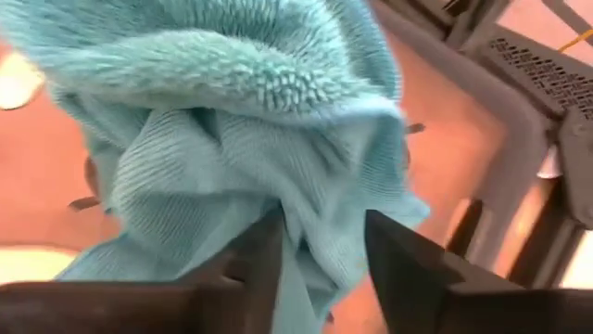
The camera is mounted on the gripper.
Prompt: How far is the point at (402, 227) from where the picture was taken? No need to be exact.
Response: ~89 mm

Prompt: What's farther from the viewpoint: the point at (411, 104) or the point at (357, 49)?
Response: the point at (411, 104)

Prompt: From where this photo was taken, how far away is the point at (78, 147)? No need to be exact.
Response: ~169 mm

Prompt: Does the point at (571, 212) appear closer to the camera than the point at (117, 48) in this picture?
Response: no

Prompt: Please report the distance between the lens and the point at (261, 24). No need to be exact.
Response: ~107 mm

